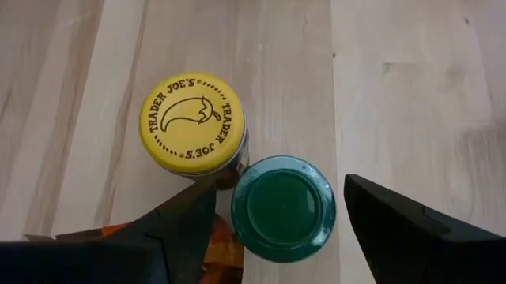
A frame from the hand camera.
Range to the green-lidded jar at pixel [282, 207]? 107 mm.
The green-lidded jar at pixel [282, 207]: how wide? 44 mm.
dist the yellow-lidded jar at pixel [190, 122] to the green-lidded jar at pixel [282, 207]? 55 mm.
